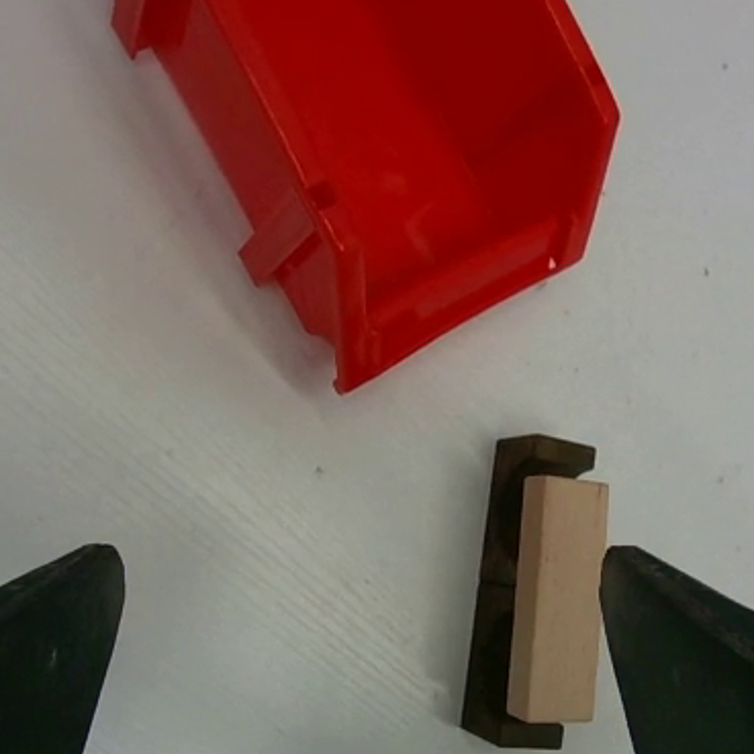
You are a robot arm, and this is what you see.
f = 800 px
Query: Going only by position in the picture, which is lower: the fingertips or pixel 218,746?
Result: In the picture, pixel 218,746 appears lower than the fingertips.
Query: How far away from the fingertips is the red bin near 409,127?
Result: The red bin near 409,127 is 241 mm away.
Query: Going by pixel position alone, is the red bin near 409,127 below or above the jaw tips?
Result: In the frame, the red bin near 409,127 is above the jaw tips.
